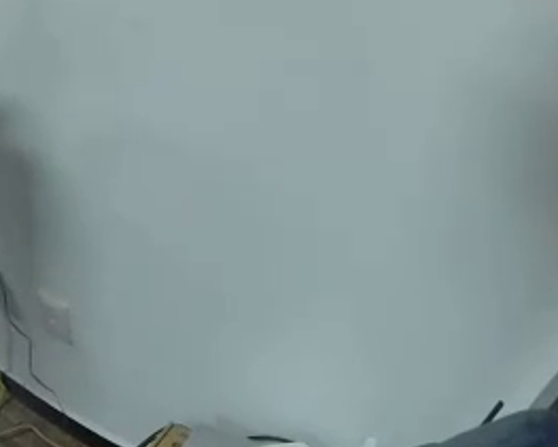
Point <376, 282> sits 40.2 cm from the camera.
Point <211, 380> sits 50.3 cm from the camera.
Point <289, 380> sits 45.8 cm from the camera.
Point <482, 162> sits 34.6 cm from the camera.
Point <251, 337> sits 47.0 cm from the camera.
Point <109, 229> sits 53.1 cm from the camera.
